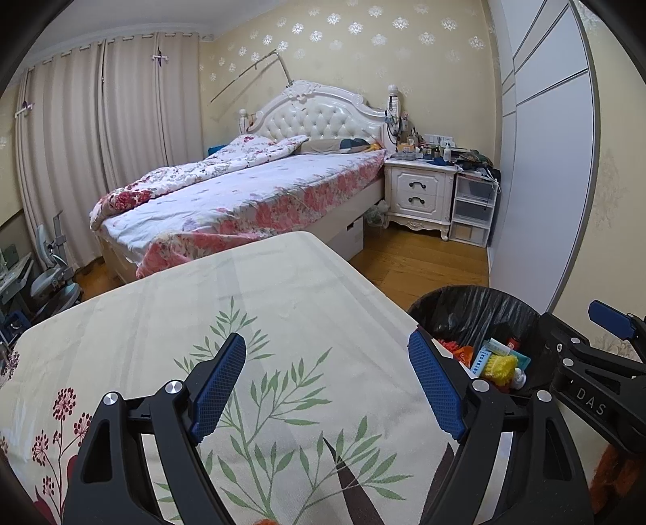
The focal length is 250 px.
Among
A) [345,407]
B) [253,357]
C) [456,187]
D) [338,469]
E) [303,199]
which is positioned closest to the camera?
[338,469]

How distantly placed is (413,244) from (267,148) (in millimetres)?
1516

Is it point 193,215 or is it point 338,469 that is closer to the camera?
point 338,469

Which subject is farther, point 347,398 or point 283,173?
point 283,173

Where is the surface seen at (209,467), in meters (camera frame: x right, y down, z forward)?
(-0.087, 0.146, 0.125)

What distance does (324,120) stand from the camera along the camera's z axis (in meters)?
2.050

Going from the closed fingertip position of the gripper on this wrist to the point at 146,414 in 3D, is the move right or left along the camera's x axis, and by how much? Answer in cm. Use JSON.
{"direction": "left", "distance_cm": 5.7}

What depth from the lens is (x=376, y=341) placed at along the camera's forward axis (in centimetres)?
22.8

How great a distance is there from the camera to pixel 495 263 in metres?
1.200

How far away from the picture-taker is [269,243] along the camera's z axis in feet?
1.393

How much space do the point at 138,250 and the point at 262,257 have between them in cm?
49.8

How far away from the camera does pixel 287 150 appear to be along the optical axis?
6.022 ft

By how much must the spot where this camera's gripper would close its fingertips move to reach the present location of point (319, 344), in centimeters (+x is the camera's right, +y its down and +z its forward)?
(-0.6, 3.6, 10.1)

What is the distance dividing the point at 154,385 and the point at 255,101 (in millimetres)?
3134

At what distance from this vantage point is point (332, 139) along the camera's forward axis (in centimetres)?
187.6

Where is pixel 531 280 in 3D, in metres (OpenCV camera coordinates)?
(0.634, 0.029, 0.572)

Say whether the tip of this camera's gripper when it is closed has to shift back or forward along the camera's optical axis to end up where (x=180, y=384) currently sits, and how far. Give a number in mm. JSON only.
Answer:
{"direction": "back", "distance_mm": 64}

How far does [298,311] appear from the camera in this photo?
0.901 ft

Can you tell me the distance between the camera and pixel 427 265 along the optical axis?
1.490 m

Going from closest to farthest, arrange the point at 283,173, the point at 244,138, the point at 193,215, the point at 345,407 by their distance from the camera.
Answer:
1. the point at 345,407
2. the point at 193,215
3. the point at 283,173
4. the point at 244,138

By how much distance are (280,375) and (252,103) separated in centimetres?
316.6

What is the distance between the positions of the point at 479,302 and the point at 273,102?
109.03 inches

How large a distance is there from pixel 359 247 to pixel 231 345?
1581 mm

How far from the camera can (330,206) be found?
1.199m

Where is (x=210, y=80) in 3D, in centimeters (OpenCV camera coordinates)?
(-159.0, -262.6, 236.9)

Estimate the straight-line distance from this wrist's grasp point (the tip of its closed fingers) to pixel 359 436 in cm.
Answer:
9.1
